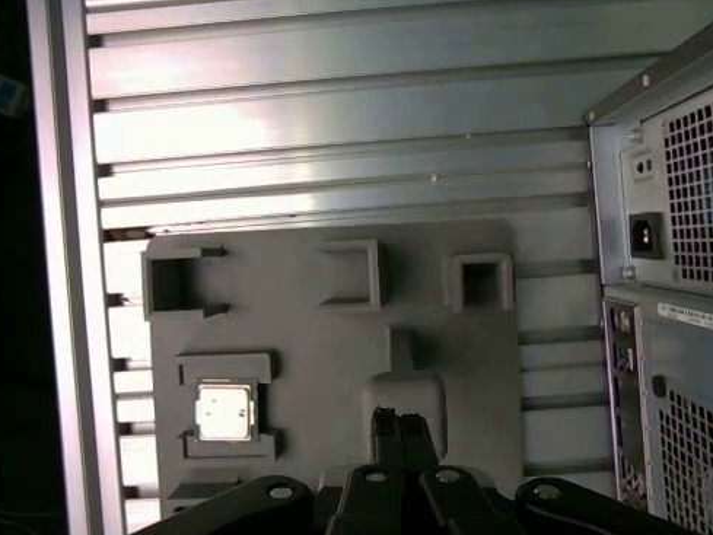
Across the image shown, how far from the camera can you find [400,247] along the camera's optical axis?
1.117 ft

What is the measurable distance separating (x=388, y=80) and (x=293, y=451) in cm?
22.7

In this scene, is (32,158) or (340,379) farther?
(32,158)

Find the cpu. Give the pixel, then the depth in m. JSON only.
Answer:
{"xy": [225, 411], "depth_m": 0.336}

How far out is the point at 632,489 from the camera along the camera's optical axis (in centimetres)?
30.5

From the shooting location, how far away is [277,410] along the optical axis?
0.347 metres

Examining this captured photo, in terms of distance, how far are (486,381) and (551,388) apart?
4.0cm

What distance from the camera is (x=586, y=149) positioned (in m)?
0.333

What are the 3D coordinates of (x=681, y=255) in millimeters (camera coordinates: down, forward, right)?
(-5, 261, 150)

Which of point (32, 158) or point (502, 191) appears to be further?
point (32, 158)

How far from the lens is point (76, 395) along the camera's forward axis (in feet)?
1.185

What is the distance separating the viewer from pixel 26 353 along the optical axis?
1242mm

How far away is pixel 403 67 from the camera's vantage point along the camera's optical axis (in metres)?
0.340

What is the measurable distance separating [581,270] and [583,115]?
9.1 centimetres

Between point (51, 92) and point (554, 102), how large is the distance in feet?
1.002

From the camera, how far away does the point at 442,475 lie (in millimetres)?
116

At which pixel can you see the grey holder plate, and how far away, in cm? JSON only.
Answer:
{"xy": [465, 375], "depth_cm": 33.9}

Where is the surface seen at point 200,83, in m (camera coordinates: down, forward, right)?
(-0.111, 0.350, -0.094)

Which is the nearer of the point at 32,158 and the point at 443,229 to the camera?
the point at 443,229
